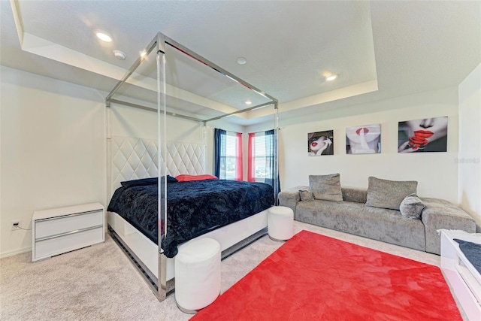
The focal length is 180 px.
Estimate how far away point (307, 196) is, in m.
3.61
